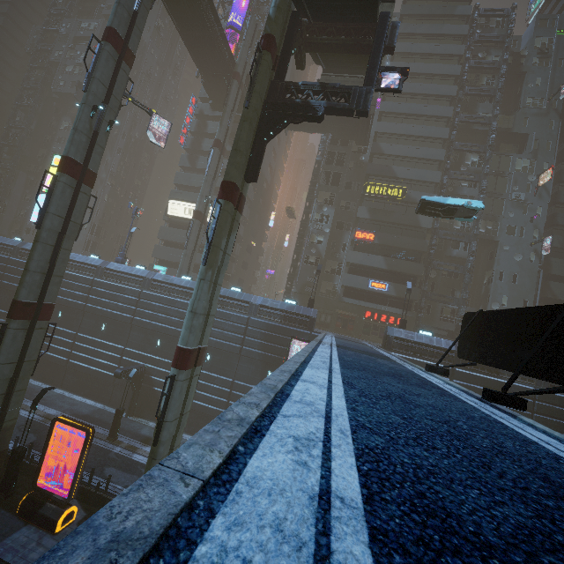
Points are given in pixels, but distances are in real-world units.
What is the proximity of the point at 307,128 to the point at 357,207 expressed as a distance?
41.7 feet

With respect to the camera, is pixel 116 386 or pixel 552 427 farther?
pixel 116 386

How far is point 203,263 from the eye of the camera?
1443 cm

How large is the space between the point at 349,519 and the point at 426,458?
1430mm

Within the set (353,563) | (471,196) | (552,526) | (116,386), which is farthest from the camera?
(471,196)

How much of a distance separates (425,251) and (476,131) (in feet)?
65.0

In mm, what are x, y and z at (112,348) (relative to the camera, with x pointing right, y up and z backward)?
(-17342, -6802, -28828)

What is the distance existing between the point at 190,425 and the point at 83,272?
2037cm

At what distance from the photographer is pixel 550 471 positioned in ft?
9.55

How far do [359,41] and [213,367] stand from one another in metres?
27.8

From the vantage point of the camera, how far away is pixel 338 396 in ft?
13.0

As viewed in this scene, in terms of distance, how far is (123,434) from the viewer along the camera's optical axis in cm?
2391

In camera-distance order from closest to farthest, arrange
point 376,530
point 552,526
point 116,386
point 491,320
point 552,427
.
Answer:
point 376,530 → point 552,526 → point 491,320 → point 552,427 → point 116,386

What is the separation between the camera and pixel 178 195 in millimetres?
43562

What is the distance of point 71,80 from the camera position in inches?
1987

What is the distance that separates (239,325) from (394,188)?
25.8m

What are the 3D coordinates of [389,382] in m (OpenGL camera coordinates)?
(2.40, -2.24, -6.32)

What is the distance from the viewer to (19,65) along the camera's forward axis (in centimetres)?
6475

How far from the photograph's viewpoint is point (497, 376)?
2292 cm

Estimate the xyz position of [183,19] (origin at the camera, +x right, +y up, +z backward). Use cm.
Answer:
(-1063, 2836, -3050)

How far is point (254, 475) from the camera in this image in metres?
1.68

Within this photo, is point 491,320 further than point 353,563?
Yes

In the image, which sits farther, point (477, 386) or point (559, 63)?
point (559, 63)
